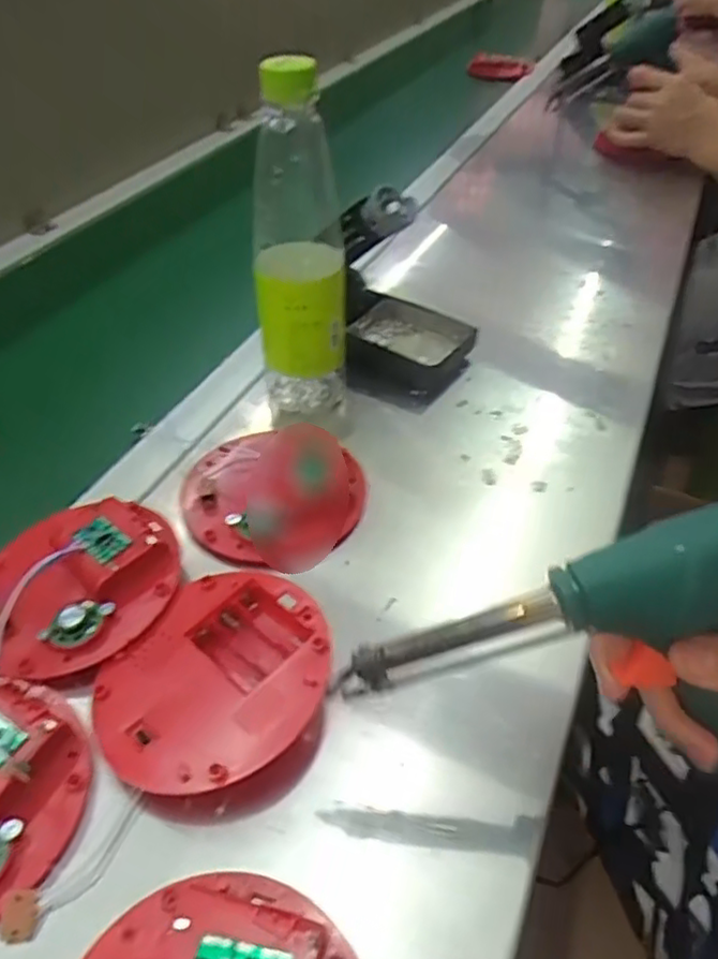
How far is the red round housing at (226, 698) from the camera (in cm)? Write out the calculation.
Endpoints: (94, 681), (329, 681)
Physical span ≈ 11.9 cm
Span in the image = 329 - 94 = 235 px
Focal length ≈ 700 px
Depth = focal length × physical span / span in the image = 700 × 11.9 / 235 = 35.4 cm
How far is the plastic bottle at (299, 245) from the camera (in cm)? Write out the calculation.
Endpoints: (299, 54), (299, 422)
Physical span ≈ 25.2 cm
Span in the image = 422 - 54 = 368 px
Depth = focal length × physical span / span in the image = 700 × 25.2 / 368 = 47.9 cm
